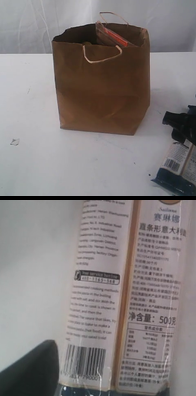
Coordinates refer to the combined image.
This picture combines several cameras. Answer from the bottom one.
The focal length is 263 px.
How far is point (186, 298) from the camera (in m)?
0.229
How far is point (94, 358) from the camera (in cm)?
19.1
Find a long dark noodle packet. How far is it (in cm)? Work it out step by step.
Position in the image: (127, 283)
Edges: (70, 295), (177, 307)
Size in the image = √((177 − 70)² + (307 − 295)²) = 108 px
Real size ≈ 8.3 cm
Distance = focal length × real size / size in the image = 263 × 8.3 / 108 = 20.2 cm
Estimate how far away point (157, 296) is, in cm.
19.8
